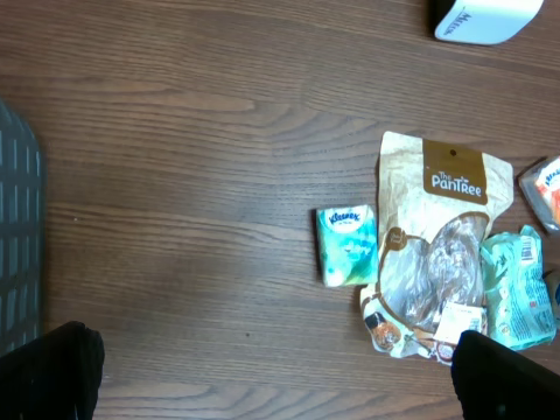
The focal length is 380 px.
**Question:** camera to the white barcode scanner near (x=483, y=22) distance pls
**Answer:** about 0.381 m

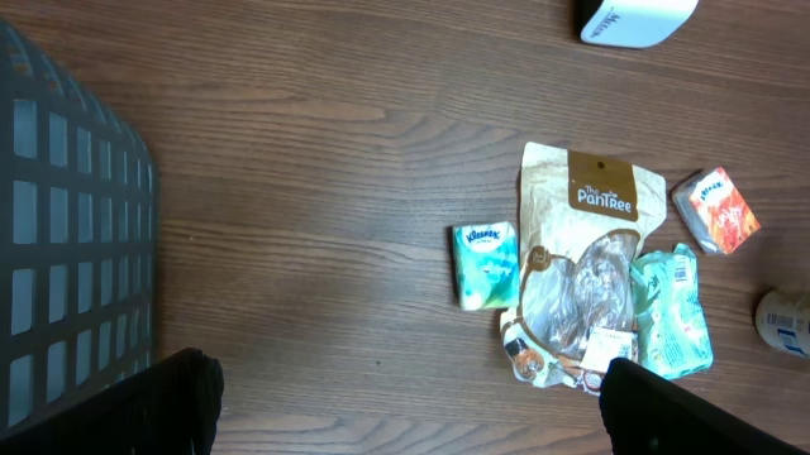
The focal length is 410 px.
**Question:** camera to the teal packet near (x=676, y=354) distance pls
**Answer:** about 0.386 m

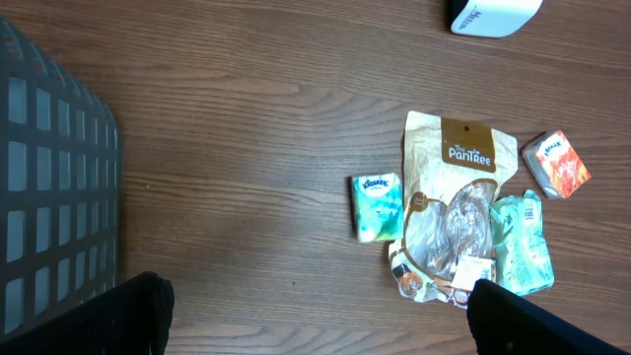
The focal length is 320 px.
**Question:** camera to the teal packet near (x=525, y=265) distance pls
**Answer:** about 0.389 m

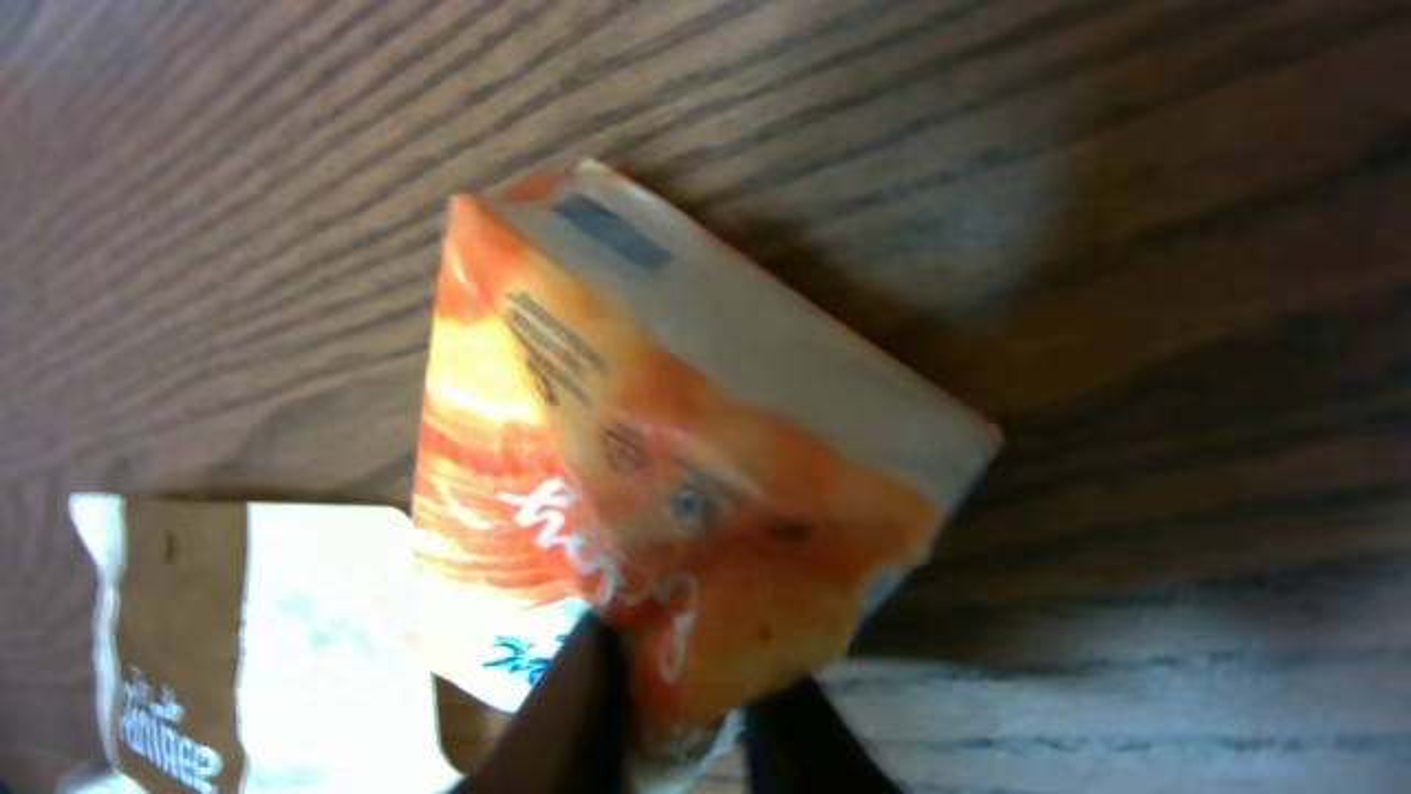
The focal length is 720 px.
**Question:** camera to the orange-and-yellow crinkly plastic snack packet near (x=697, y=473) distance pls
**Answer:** about 0.069 m

